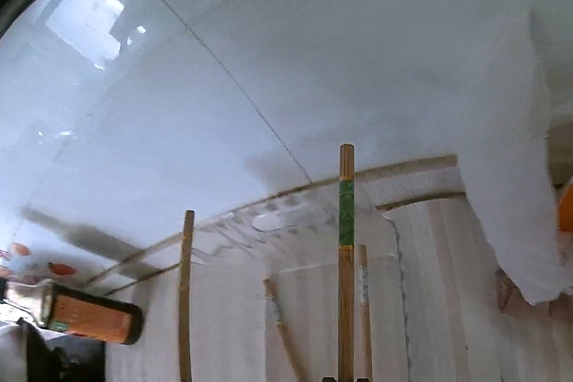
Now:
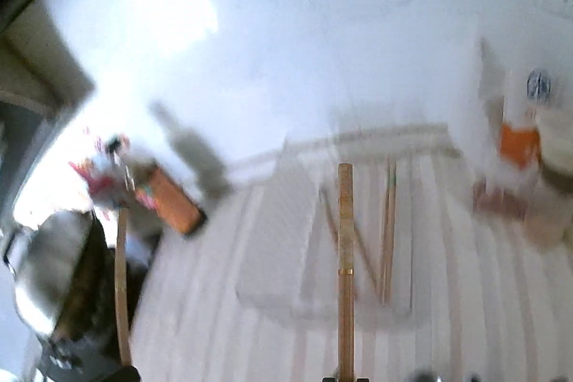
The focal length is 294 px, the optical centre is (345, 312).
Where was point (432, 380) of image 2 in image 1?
out of view
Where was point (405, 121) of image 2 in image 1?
[381, 155]
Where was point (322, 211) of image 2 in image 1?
[275, 320]
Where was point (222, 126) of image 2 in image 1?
[113, 211]
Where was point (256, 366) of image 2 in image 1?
out of view
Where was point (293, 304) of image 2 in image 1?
out of view
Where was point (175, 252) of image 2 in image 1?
[123, 360]
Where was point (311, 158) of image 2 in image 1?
[245, 226]
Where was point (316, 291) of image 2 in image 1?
out of view
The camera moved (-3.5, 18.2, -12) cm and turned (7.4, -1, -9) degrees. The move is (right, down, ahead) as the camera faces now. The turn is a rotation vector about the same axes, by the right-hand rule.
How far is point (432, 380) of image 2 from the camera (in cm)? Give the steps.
Same point in image 1: out of view, so can't triangulate
Depth ≈ 28.7 cm
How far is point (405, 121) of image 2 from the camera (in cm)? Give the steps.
Same point in image 1: (381, 155)
Lens distortion: too large to triangulate
Depth ≈ 35.9 cm
